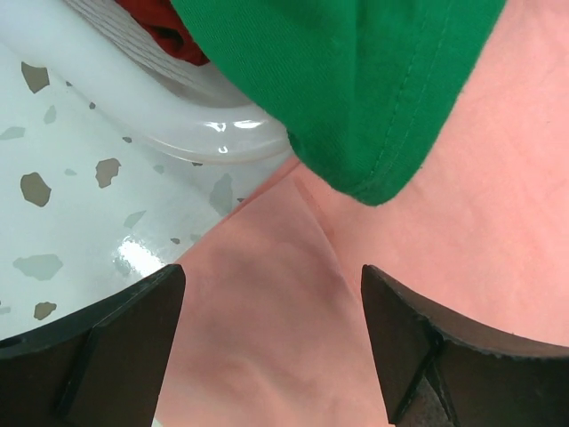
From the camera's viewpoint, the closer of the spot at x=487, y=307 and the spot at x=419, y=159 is the spot at x=419, y=159.
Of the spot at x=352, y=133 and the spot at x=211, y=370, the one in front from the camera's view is the spot at x=352, y=133.
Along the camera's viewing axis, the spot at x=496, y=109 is 0.195 m out.
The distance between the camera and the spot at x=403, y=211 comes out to 0.192 m.
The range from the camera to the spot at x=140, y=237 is 0.186 m.
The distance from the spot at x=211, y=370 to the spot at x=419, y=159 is 0.156 m.
